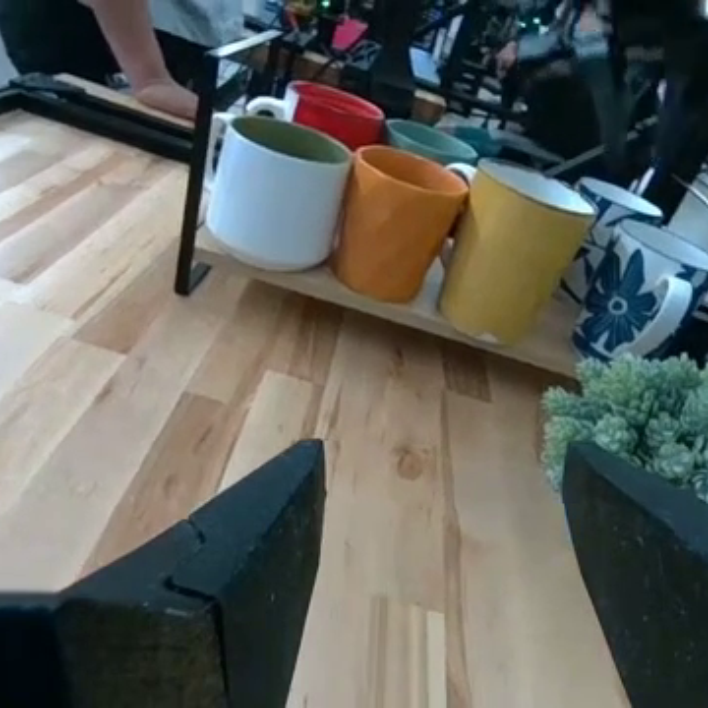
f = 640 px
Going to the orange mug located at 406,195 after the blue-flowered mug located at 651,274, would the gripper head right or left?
left

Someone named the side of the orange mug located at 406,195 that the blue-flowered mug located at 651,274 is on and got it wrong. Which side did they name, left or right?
left

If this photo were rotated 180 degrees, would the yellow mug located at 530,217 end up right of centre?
no

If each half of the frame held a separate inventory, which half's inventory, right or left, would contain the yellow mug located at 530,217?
right

